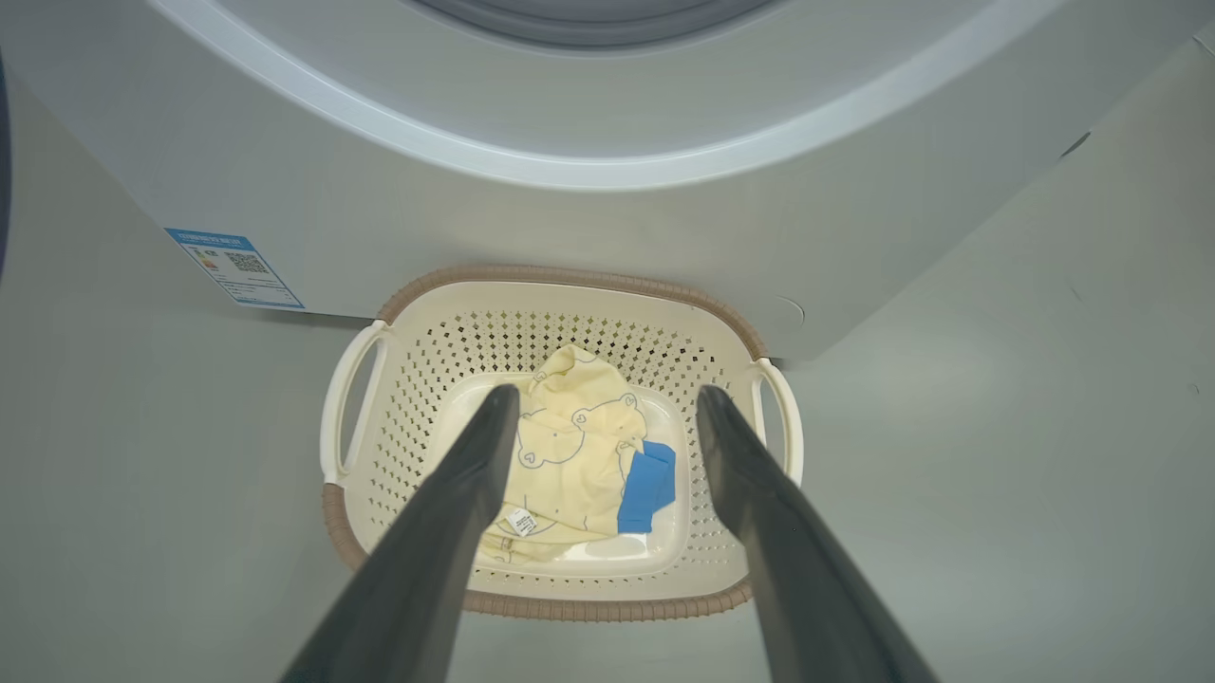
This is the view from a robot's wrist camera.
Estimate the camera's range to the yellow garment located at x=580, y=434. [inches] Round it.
16 in, roughly.

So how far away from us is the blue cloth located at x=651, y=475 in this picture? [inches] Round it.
About 16 in from the camera.

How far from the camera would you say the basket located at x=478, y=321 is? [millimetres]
It's about 391 mm away.

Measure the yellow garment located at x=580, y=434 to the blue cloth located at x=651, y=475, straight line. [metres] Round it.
0.07 m or so.

